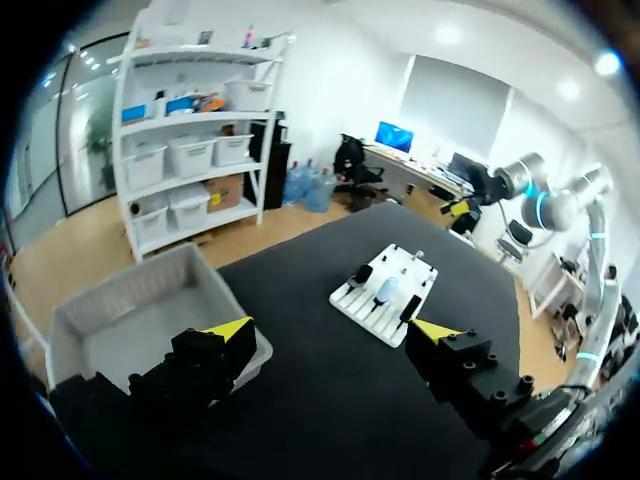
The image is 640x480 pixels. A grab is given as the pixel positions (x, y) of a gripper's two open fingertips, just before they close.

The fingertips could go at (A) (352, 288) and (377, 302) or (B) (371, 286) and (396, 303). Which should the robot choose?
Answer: B

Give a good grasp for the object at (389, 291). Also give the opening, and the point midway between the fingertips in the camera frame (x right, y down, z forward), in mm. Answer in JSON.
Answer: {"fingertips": [[373, 289], [394, 301]], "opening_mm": 46, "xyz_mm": [101, 95, 378]}

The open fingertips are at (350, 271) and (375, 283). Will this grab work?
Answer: Yes

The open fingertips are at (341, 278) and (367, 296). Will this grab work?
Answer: Yes

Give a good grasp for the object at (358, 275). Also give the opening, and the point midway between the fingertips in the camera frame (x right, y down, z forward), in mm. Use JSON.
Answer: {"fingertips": [[349, 275], [366, 289]], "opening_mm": 48, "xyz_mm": [57, 77, 422]}

